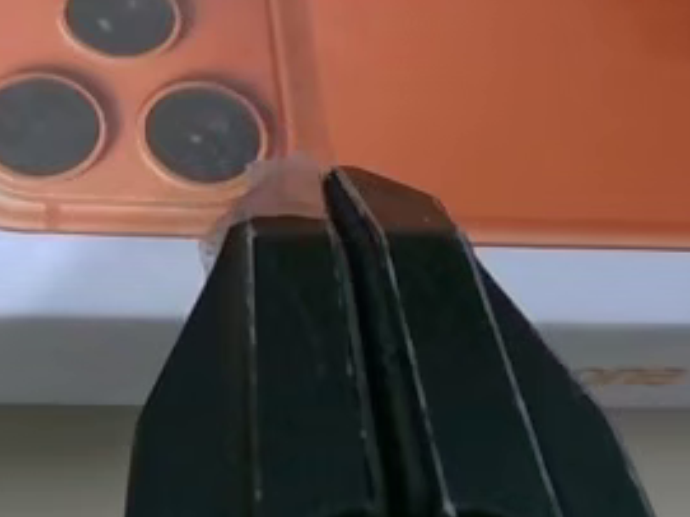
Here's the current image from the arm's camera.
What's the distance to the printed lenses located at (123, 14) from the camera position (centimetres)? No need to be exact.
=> 12 centimetres
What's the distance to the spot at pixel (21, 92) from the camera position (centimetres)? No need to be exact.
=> 11 centimetres
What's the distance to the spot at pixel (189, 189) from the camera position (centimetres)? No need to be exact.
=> 11 centimetres
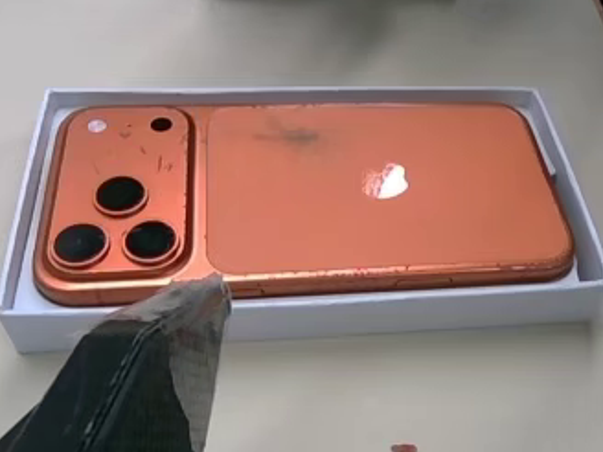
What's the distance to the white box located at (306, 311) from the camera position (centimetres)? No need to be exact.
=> 21 centimetres
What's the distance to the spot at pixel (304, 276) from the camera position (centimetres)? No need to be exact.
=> 22 centimetres
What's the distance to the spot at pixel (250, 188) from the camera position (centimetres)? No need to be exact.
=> 23 centimetres
